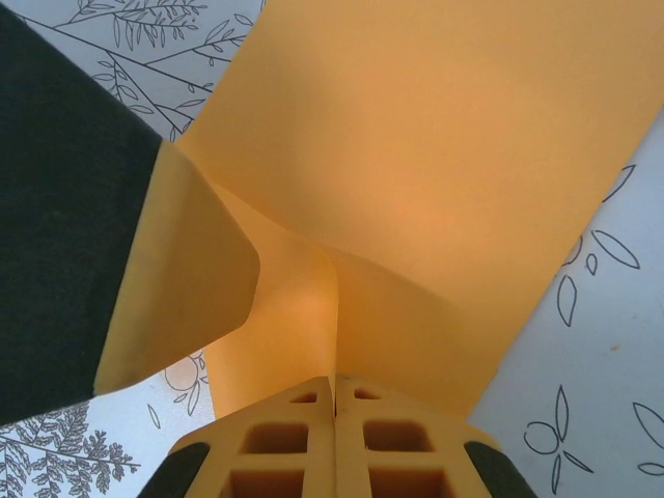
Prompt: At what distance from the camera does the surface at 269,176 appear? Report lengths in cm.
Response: 10.7 centimetres

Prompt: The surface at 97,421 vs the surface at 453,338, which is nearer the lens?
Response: the surface at 453,338

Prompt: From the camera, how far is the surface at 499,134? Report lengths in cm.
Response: 9.4 centimetres

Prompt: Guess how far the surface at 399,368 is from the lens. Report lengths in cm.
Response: 9.3 centimetres

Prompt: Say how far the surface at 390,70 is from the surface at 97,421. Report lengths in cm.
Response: 12.2 centimetres

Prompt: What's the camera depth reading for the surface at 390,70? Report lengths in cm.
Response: 10.2 centimetres

